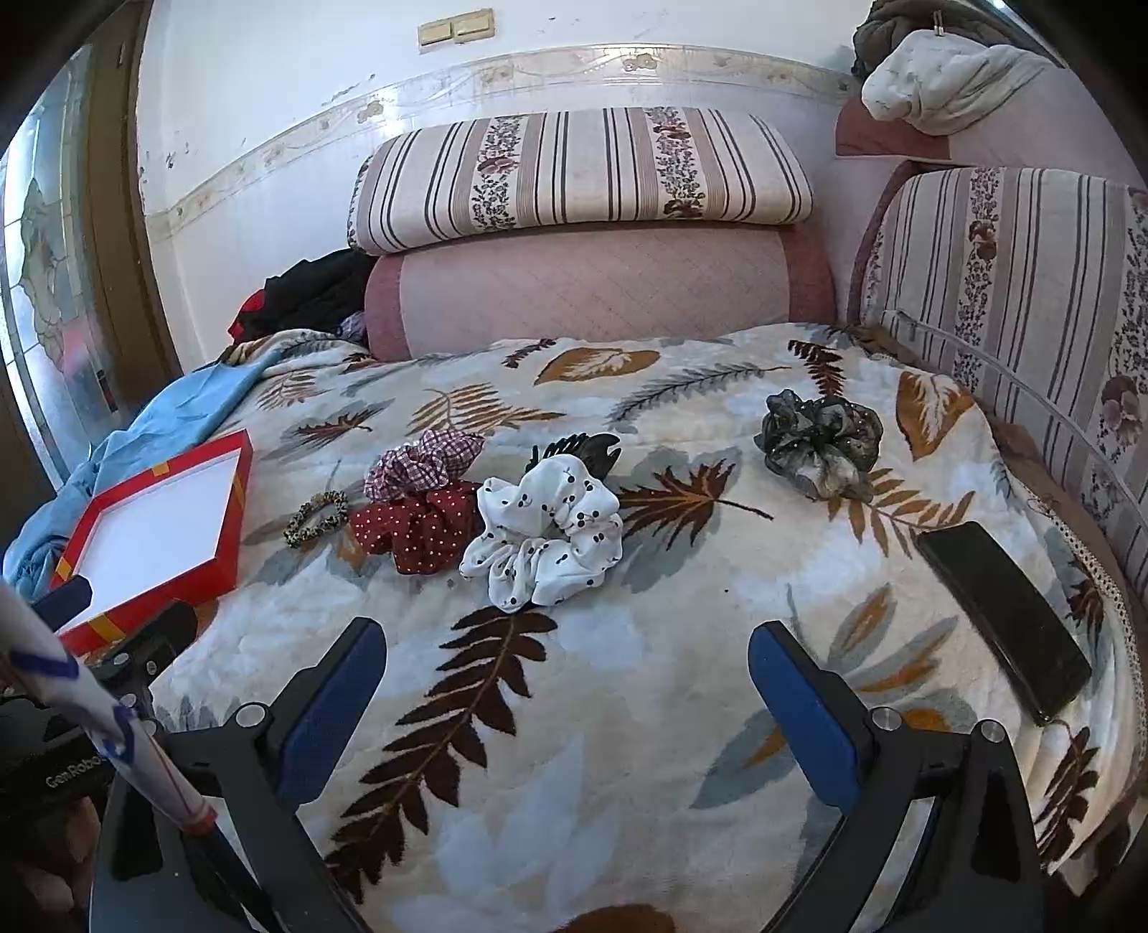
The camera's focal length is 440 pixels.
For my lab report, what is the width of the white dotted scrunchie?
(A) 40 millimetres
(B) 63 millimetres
(B) 63 millimetres
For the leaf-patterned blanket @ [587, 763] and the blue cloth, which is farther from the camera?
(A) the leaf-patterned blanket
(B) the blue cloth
(B) the blue cloth
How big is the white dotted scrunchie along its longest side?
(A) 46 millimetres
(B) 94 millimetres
(B) 94 millimetres
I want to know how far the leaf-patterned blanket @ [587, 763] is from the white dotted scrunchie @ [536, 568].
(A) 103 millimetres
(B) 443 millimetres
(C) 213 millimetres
(A) 103 millimetres
